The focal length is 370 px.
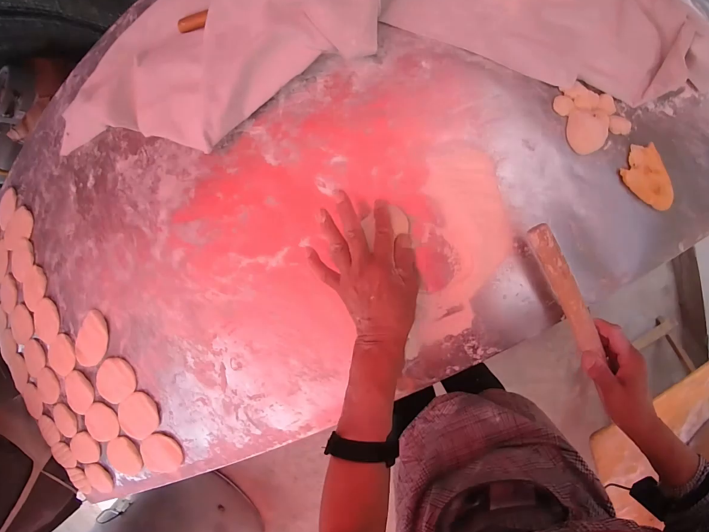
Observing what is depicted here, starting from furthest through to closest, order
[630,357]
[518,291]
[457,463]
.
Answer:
[457,463] > [518,291] > [630,357]

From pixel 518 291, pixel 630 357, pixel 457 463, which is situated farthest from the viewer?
pixel 457 463

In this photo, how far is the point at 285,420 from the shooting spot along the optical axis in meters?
0.489

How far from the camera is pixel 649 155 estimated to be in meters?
0.330

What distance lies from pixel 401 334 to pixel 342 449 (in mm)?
130

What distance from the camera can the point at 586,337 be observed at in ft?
1.079

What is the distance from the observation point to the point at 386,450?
33.7 centimetres

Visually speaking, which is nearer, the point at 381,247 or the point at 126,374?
the point at 381,247

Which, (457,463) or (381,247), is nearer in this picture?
(381,247)

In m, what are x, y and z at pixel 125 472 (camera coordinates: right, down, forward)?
(-0.538, 0.436, 0.618)

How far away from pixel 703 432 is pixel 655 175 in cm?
79.6

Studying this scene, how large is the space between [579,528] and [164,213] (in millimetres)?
629

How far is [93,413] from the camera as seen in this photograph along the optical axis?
0.605 m

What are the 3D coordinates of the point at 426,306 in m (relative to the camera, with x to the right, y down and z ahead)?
(0.085, 0.047, 0.427)

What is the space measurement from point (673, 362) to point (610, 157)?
1151 millimetres

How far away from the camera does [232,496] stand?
60.26 inches

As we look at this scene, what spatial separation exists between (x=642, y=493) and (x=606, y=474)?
57.0cm

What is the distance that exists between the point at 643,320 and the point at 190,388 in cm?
134.1

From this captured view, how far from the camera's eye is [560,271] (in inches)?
12.83

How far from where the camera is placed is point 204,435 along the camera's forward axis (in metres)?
0.530

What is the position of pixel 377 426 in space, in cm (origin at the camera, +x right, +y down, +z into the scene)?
(2.0, 15.3, 32.9)

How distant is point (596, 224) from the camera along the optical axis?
374mm
